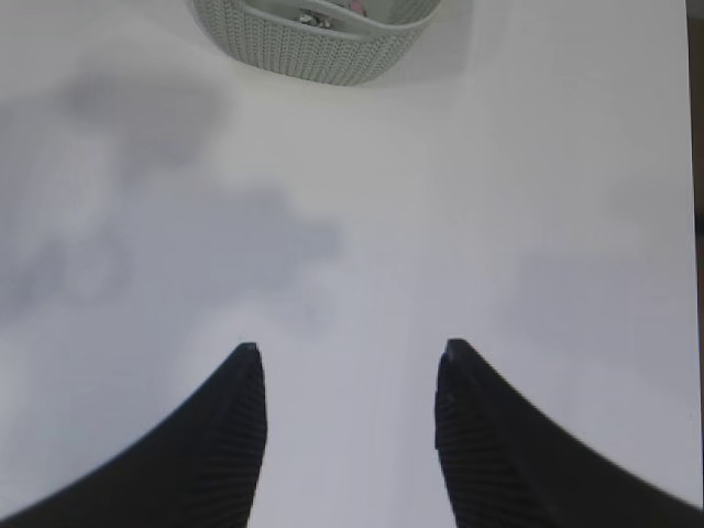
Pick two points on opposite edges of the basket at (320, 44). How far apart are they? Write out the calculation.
Real size ≈ 12.8 cm
Opposite edges: (215, 42), (414, 42)
Size in pixels = 414 − 215 = 199 px
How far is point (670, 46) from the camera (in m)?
0.446
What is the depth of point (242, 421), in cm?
9.6
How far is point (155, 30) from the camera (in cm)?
35.6
